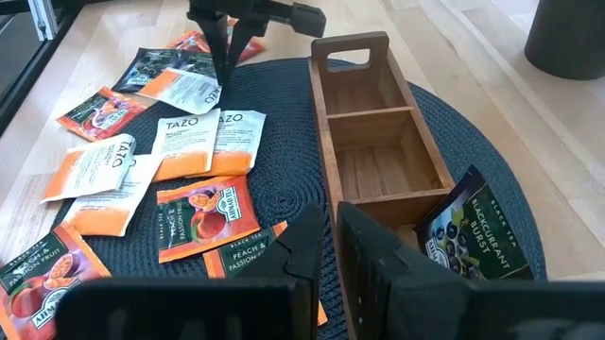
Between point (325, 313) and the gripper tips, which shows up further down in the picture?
point (325, 313)

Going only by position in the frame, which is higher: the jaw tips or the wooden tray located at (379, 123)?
the wooden tray located at (379, 123)

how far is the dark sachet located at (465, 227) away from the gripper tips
~93 mm

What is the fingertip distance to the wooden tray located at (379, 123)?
~155 mm

